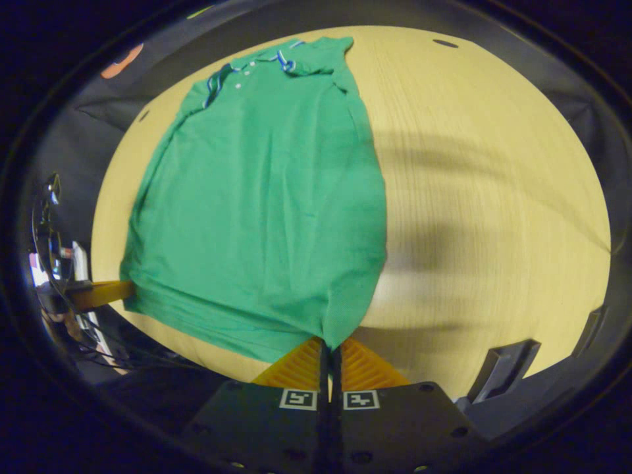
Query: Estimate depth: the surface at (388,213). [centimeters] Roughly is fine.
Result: Approx. 16 cm.
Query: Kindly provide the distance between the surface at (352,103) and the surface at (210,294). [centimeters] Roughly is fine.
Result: Approx. 26 cm.
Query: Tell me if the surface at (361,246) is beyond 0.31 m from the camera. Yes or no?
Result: No.
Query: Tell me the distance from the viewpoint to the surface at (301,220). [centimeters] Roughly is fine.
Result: Approx. 16 cm.
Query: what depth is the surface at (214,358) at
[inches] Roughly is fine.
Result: Approx. 8 in.
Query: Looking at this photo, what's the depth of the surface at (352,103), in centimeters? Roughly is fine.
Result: Approx. 17 cm.
